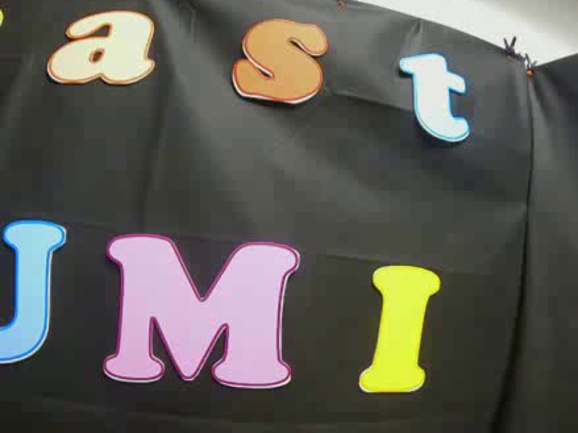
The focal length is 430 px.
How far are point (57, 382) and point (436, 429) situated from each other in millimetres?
816

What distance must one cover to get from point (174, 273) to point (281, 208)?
0.246 metres

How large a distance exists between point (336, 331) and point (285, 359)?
120 millimetres

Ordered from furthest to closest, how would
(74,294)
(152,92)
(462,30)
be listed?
(462,30)
(152,92)
(74,294)

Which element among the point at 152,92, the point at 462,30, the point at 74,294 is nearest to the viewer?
the point at 74,294

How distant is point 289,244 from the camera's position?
82.3 centimetres

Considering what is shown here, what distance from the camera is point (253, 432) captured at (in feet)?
2.407

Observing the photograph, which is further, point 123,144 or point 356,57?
point 356,57

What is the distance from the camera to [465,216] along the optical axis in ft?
3.026

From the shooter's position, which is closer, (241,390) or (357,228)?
(241,390)

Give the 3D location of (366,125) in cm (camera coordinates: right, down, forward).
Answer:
(16.5, -23.0, 91.0)

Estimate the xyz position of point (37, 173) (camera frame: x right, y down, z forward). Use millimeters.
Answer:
(-493, -117, 748)

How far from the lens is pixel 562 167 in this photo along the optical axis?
0.905 metres

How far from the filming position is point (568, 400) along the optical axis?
28.25 inches

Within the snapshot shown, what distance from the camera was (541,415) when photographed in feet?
2.485

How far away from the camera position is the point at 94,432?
669 millimetres

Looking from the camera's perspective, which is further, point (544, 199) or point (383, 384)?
point (544, 199)

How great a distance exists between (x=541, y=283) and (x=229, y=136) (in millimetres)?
793

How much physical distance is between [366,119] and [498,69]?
19.26 inches

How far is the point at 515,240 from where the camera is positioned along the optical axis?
94.4 centimetres

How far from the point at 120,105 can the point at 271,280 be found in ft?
1.669

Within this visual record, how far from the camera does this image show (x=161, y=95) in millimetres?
830

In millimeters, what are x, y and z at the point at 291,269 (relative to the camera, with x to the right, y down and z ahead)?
(5, 114, 815)
